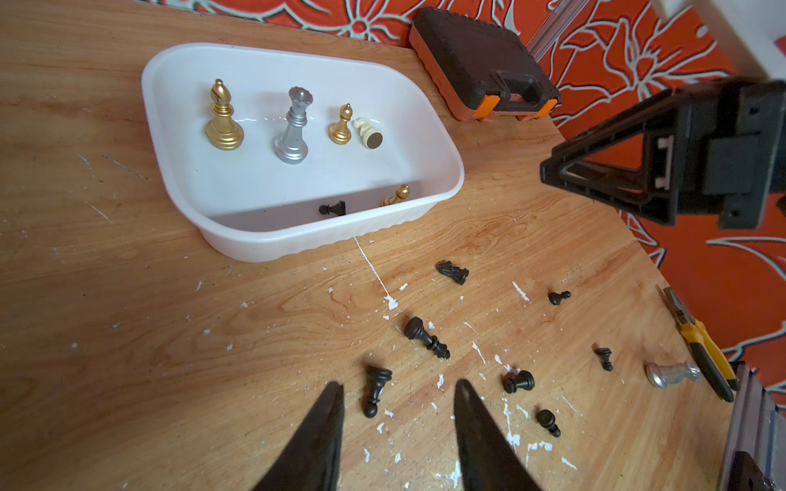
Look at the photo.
Is it the silver queen or the gold pawn at (341, 125) that is closer to the gripper's fingertips?
A: the silver queen
B: the gold pawn
A
Compare the black pawn at (377, 389) and the gold bishop: which one is closer to the gripper's fingertips?
A: the gold bishop
B: the black pawn
B
